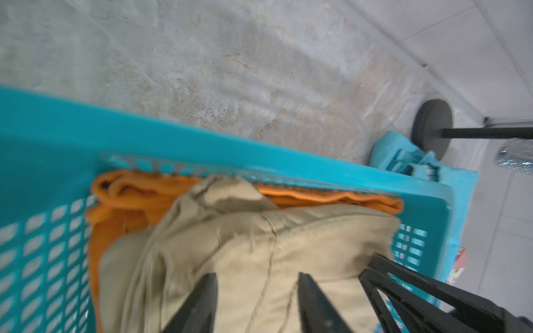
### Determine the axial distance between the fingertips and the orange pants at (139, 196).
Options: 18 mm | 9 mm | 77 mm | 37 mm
37 mm

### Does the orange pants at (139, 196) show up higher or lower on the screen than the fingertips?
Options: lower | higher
higher

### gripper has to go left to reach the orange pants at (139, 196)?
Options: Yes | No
Yes

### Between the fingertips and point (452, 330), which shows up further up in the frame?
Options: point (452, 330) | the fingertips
the fingertips

